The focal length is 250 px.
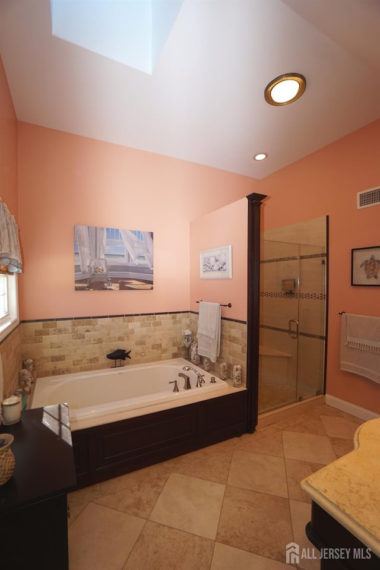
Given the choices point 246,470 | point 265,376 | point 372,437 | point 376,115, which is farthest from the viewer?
point 265,376

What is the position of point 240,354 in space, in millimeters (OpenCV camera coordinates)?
(511, 710, 2545)

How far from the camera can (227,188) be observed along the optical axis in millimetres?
3566

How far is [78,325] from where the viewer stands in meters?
2.70

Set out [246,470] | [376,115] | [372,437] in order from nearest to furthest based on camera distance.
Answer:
[372,437], [246,470], [376,115]

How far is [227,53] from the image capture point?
1.75 metres

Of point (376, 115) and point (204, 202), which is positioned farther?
point (204, 202)

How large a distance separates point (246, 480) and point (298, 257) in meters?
2.42

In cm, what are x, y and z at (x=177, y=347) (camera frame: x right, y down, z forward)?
(-17, 81, 326)

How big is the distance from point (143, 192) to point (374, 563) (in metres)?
3.16

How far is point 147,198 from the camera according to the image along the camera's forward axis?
304cm

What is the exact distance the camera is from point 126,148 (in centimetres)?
291

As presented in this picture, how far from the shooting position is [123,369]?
280 centimetres

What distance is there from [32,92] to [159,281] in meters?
2.11

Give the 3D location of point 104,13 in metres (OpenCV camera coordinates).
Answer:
(-0.57, -1.82, 1.68)

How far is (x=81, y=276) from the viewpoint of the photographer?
271 centimetres

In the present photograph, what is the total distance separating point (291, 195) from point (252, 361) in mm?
2258

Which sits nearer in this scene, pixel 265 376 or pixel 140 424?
pixel 140 424

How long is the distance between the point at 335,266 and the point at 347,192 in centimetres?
81

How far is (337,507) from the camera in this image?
2.18ft

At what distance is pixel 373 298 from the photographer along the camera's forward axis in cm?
252

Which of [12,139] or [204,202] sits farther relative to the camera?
[204,202]

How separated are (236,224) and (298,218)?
1.20 meters
